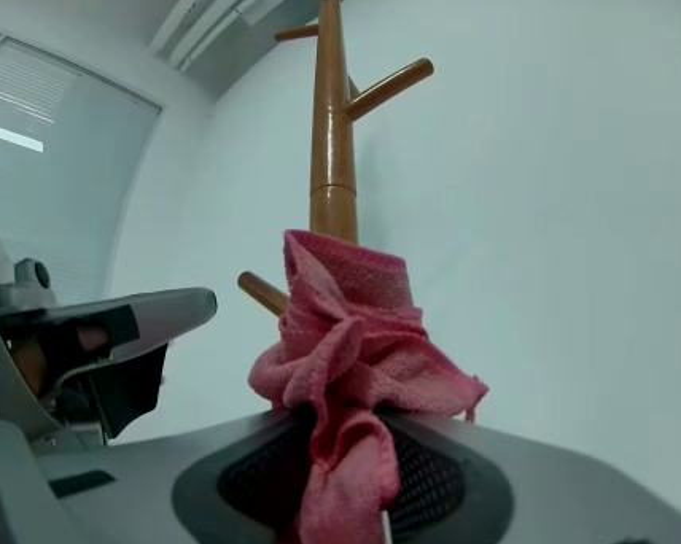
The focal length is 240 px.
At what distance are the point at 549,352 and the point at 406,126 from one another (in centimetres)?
45.9

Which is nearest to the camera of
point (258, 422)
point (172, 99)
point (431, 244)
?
point (258, 422)

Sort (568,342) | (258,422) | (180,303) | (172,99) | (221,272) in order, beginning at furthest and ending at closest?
(172,99) > (221,272) > (568,342) > (180,303) > (258,422)

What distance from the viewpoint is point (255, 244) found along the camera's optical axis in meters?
0.608

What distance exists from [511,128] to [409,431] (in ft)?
1.548

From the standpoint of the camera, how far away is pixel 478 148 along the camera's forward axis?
350mm

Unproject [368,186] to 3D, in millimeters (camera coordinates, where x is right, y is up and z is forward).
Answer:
(53, 165, 454)

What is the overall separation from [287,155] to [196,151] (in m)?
0.791

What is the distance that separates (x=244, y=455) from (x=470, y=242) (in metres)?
0.372

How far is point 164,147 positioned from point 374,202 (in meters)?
1.136

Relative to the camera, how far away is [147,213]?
88.6 centimetres

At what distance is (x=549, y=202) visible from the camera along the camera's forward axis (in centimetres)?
27.9

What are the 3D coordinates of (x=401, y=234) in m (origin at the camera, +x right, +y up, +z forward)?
(0.104, 0.064, 0.401)

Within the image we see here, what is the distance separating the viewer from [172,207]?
97.3 centimetres

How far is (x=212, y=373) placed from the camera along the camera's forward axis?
599 millimetres

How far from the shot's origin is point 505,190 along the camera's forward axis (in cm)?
31.9

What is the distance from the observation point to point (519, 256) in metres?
0.294

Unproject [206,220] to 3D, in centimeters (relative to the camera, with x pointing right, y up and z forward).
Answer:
(-48.3, 19.2, 80.4)

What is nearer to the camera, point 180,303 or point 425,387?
point 425,387

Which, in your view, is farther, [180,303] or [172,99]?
[172,99]

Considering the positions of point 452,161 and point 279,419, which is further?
point 452,161

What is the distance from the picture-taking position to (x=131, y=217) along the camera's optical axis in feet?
2.749

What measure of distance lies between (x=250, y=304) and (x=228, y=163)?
22.63 inches
